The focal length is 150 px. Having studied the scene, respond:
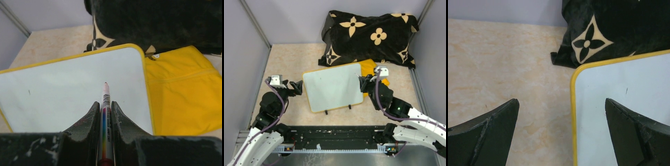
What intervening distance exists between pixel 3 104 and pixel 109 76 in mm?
261

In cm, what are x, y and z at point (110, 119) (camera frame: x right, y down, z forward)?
(0.0, 2.9, 12.0)

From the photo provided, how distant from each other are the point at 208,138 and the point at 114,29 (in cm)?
44.2

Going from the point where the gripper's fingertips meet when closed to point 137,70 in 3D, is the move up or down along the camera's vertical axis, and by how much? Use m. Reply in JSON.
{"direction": "up", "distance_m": 0.043}

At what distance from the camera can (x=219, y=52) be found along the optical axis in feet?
1.482

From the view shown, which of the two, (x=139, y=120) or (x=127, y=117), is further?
(x=139, y=120)

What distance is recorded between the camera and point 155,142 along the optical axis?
33 millimetres

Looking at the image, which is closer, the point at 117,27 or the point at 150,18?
the point at 150,18

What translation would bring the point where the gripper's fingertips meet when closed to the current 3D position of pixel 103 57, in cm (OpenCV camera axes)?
(-0.9, -6.6, 11.1)

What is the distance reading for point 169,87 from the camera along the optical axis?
0.401 metres

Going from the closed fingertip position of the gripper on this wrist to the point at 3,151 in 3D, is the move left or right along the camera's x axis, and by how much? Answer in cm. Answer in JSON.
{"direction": "left", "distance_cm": 1.9}

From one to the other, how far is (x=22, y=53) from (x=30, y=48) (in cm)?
4.8

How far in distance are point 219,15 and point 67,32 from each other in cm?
64.2

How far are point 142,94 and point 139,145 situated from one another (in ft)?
0.799

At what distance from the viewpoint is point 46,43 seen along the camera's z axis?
0.770m

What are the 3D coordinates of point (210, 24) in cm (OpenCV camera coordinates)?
(25.1, -14.7, 37.5)

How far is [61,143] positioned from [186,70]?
1.464ft

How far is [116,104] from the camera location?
132 mm

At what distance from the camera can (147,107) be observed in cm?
28.3

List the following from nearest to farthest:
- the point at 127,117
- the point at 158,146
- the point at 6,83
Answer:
1. the point at 158,146
2. the point at 127,117
3. the point at 6,83

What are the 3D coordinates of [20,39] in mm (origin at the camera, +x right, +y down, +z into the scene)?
(-524, -252, 862)

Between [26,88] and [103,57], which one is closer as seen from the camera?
[103,57]

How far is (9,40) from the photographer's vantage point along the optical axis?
80.5 centimetres

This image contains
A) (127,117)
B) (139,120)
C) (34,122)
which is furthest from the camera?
(34,122)

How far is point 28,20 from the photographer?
0.815 m

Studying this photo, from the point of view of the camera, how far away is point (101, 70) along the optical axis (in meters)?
0.270

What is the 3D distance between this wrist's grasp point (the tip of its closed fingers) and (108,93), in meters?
0.027
